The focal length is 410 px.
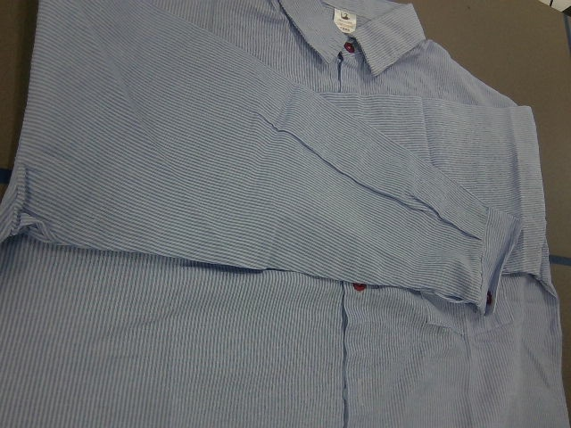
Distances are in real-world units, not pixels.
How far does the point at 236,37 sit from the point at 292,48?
2.18 inches

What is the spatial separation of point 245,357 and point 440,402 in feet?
0.610

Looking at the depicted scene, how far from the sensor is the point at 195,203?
1.019 feet

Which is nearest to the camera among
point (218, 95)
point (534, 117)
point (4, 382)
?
point (4, 382)

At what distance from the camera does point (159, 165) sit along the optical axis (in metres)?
0.309

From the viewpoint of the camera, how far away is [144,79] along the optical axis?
1.059ft

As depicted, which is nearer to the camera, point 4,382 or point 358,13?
point 4,382

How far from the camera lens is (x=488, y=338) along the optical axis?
1.324ft

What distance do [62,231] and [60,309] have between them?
5.0 cm

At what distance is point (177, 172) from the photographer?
31.3 cm

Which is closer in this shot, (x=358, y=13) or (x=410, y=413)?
(x=410, y=413)

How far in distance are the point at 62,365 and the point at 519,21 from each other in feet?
2.210

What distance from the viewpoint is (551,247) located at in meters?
0.489

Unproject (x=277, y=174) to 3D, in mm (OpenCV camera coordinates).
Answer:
(-7, -35, 344)

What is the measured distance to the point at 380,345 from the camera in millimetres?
350

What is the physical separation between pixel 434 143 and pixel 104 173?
0.322 m

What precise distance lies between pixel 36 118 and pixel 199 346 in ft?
0.632

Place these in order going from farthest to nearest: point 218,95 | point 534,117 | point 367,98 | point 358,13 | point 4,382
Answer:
1. point 534,117
2. point 358,13
3. point 367,98
4. point 218,95
5. point 4,382

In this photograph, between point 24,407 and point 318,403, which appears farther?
point 318,403

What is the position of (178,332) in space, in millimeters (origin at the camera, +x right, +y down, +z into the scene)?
(-74, 80, 288)

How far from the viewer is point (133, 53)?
324mm

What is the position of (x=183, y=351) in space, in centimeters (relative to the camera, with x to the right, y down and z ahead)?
(-7.0, 9.3, 28.4)

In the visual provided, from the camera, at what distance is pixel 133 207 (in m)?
0.292
